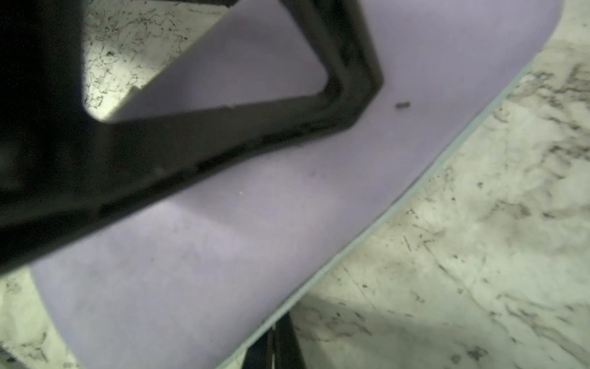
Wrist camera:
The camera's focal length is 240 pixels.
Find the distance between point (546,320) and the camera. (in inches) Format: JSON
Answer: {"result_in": 3.9}
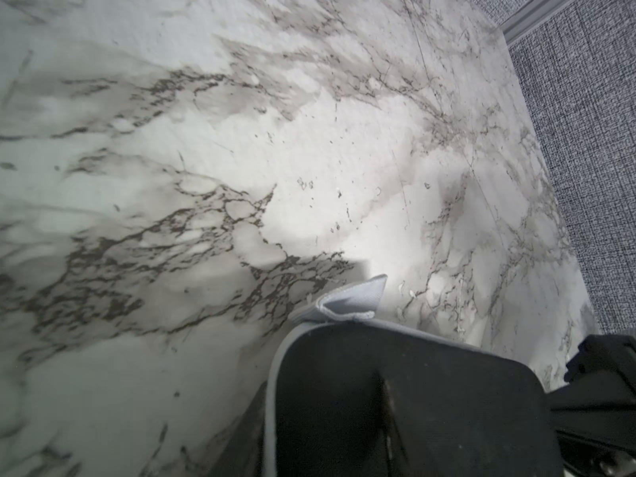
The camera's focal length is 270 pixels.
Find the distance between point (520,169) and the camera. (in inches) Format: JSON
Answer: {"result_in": 15.3}
